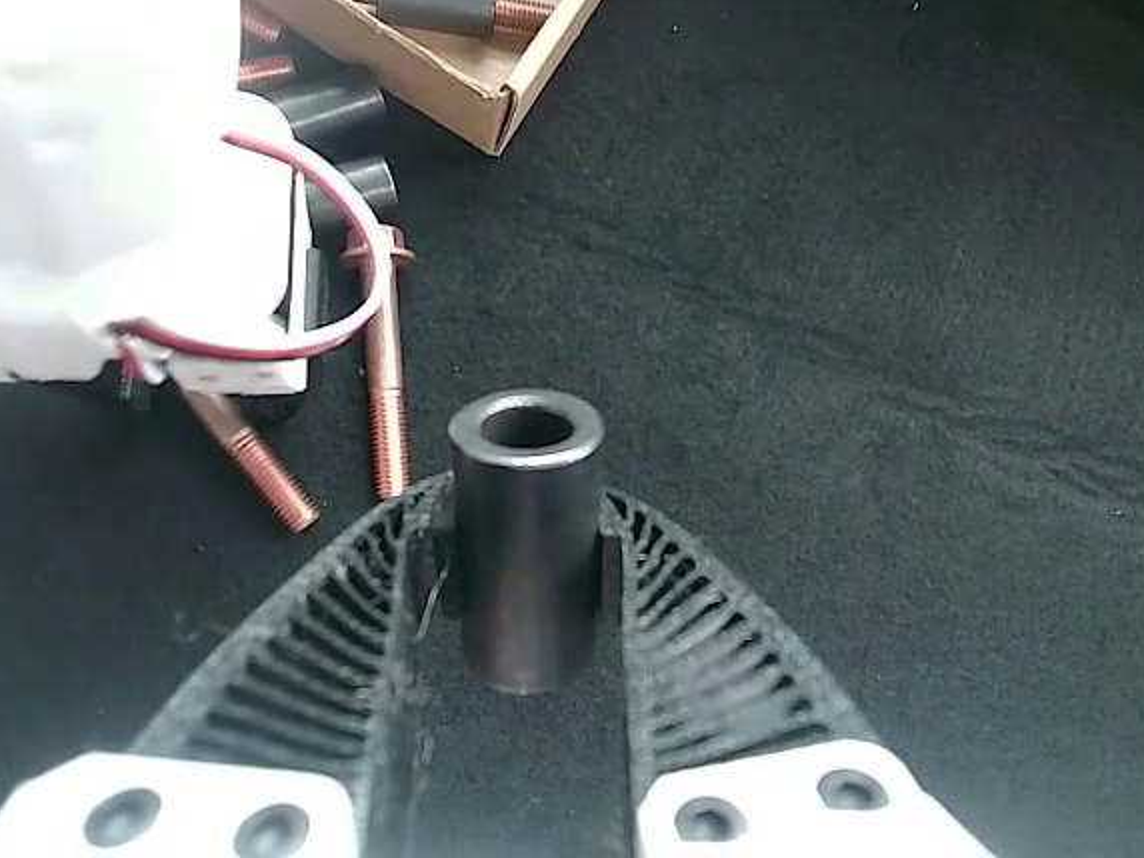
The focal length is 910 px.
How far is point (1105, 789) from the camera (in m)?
0.286
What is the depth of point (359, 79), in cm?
28.3
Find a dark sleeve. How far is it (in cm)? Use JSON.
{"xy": [525, 569], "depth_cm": 11.9}
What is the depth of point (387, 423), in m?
0.268
